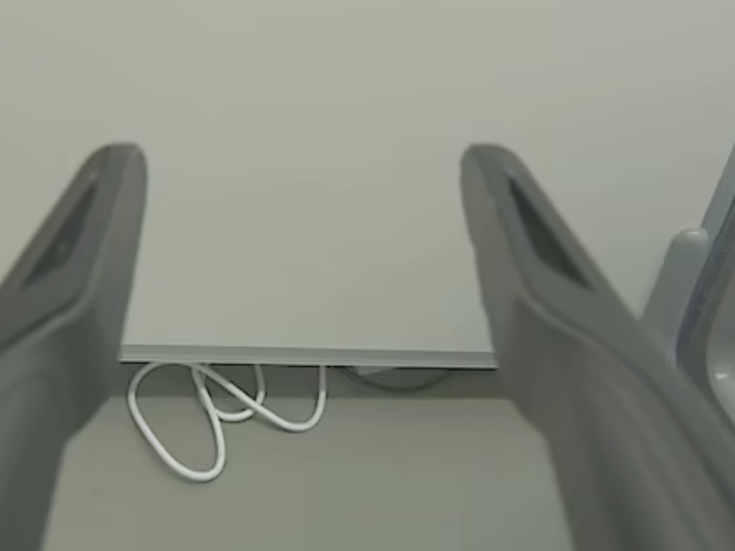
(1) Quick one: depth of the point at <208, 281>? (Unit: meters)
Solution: 0.789 m
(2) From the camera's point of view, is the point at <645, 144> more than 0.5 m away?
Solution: yes
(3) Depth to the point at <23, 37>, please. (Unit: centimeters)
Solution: 62.1 cm
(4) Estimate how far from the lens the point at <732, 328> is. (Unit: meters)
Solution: 0.957 m
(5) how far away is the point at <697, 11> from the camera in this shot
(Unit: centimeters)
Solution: 72.9 cm
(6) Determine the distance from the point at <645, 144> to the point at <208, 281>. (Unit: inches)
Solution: 16.9 in
